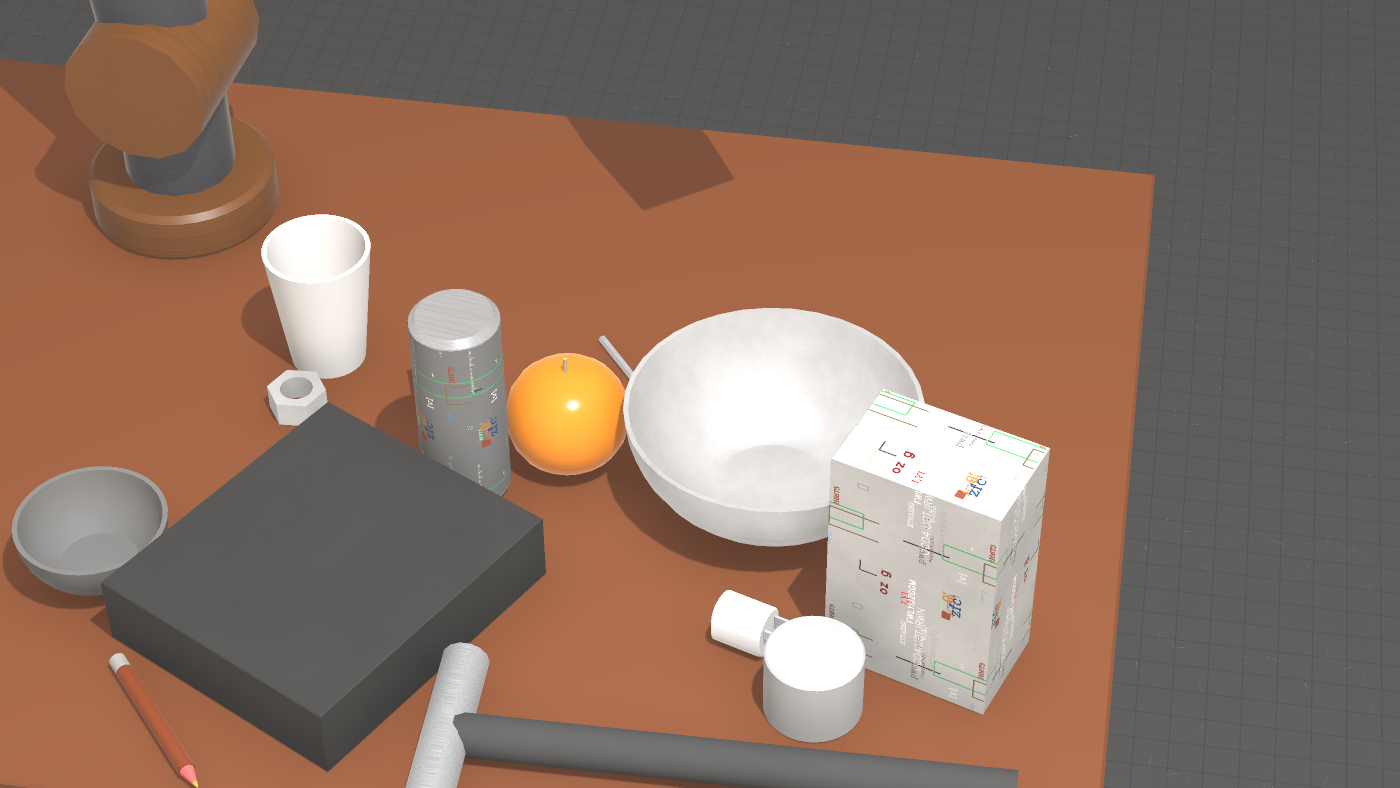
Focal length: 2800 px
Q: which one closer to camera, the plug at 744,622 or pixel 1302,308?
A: plug at 744,622
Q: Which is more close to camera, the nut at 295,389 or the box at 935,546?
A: box
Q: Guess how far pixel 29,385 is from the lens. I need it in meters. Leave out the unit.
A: 1.76
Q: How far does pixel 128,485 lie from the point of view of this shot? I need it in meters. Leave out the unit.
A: 1.65
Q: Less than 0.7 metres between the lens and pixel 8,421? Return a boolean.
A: False
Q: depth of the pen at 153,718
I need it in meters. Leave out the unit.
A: 1.54
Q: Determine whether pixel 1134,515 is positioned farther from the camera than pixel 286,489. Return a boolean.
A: True
